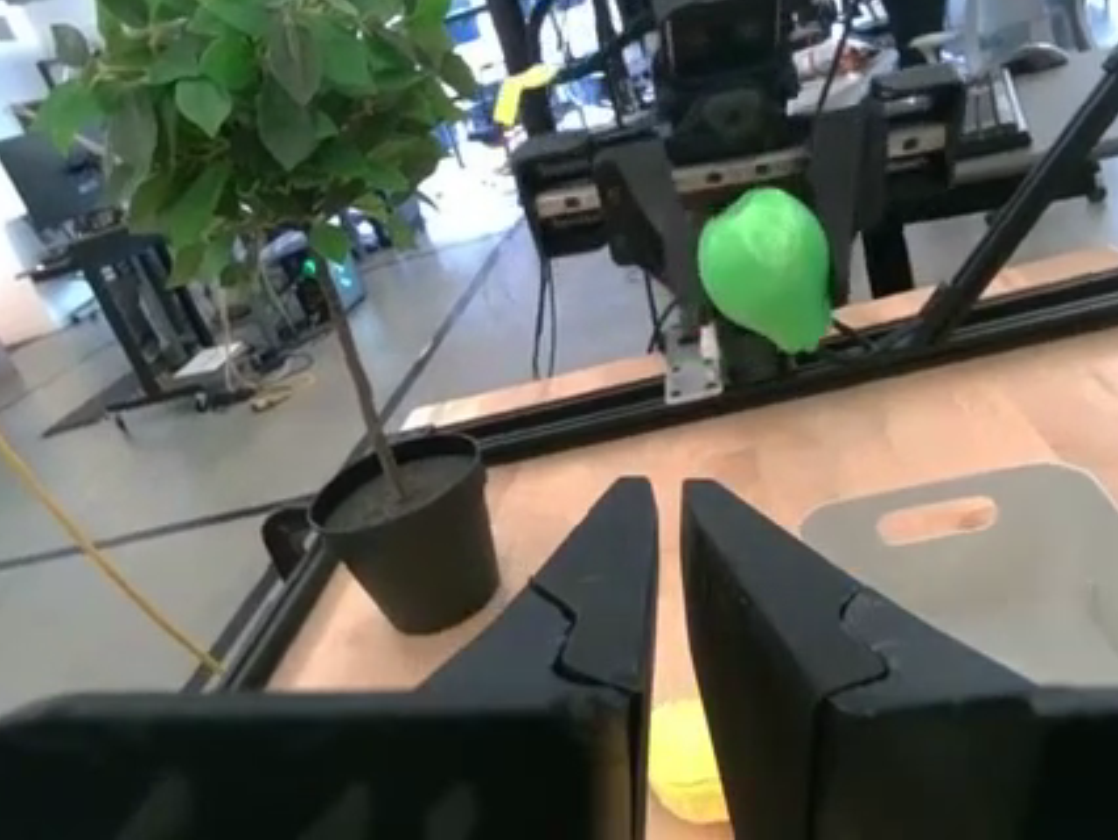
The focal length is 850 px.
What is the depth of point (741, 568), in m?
0.079
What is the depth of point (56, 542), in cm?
327.0
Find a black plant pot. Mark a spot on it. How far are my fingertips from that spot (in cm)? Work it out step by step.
Where the fingertips would meet: at (673, 524), depth ≈ 11.0 cm
Black plant pot: at (415, 547), depth ≈ 52.3 cm
Forward = object depth - fingertip depth = 52.3 - 11.0 = 41.3 cm
Right of the fingertips ≈ -12.0 cm
Down from the fingertips ≈ 8.7 cm
Straight-line distance = sqrt(forward^2 + right^2 + down^2) = sqrt(41.3^2 + (-12.0)^2 + 8.7^2) = 43.9 cm
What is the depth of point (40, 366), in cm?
551.8
